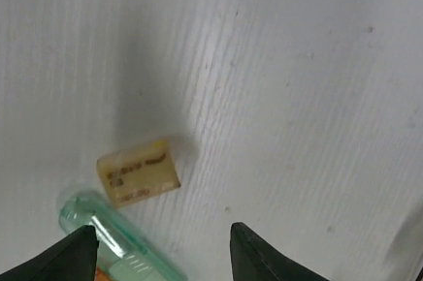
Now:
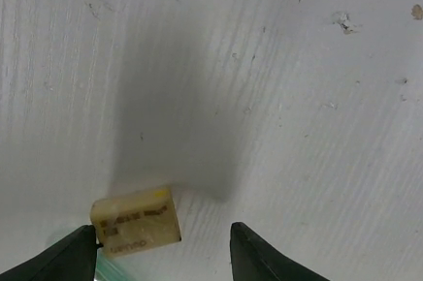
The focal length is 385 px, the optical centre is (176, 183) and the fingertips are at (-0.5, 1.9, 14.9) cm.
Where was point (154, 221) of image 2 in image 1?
[155, 169]
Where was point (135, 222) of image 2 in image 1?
[138, 172]
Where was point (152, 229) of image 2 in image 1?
[154, 177]
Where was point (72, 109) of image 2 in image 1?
[75, 69]
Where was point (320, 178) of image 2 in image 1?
[302, 124]
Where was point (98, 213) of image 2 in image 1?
[103, 167]
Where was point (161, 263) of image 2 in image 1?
[163, 211]
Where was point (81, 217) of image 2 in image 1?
[87, 173]
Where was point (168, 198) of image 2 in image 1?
[166, 147]
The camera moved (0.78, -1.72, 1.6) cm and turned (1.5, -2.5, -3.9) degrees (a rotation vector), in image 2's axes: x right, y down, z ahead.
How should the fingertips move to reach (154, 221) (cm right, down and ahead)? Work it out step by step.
Same point in image 1: (155, 169)
Lens distortion: small
With the camera's turn undone = (155, 169) rotated by (-1.5, 2.5, 3.9) degrees = (172, 178)
Parallax in y = 178 − 221 = -43 px
Pixels from centre = 178 − 183 = -5 px
Depth = (focal length × move down − pixels from centre × move ahead) ÷ parallax = (385 × (-1.72) − (-5) × 1.6) ÷ (-43) = (-662.2 − (-8)) ÷ (-43) = -654.2 ÷ (-43) = 15.2 cm
Right of the camera = (x − centre x) × depth ÷ focal length = (154 − 176) × 15.2 ÷ 385 = -0.9 cm
Down from the camera = (y − centre y) × depth ÷ focal length = (221 − 183) × 15.2 ÷ 385 = 1.5 cm
Offset = (right, down, depth) − fingertips = (-0.9, 1.5, 15.2) − (-0.5, 1.9, 14.9) = (-0.4, -0.4, 0.3) cm
If I closed now, would that point be between the fingertips? maybe
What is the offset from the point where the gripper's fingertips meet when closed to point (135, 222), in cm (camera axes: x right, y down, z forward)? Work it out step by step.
Same point in image 1: (138, 172)
Lens distortion: small
With the camera's turn undone = (138, 172) rotated by (-1.5, 2.5, 3.9) degrees = (155, 180)
Parallax in y = 180 − 222 = -42 px
Pixels from centre = 180 − 183 = -3 px
Depth = (focal length × move down − pixels from centre × move ahead) ÷ parallax = (385 × (-1.72) − (-3) × 1.6) ÷ (-42) = (-662.2 − (-4.8)) ÷ (-42) = -657.4 ÷ (-42) = 15.7 cm
Right of the camera = (x − centre x) × depth ÷ focal length = (135 − 176) × 15.7 ÷ 385 = -1.7 cm
Down from the camera = (y − centre y) × depth ÷ focal length = (222 − 183) × 15.7 ÷ 385 = 1.6 cm
Offset = (right, down, depth) − fingertips = (-1.7, 1.6, 15.7) − (-0.5, 1.9, 14.9) = (-1.2, -0.3, 0.8) cm
If I closed now, would that point be between the fingertips? maybe
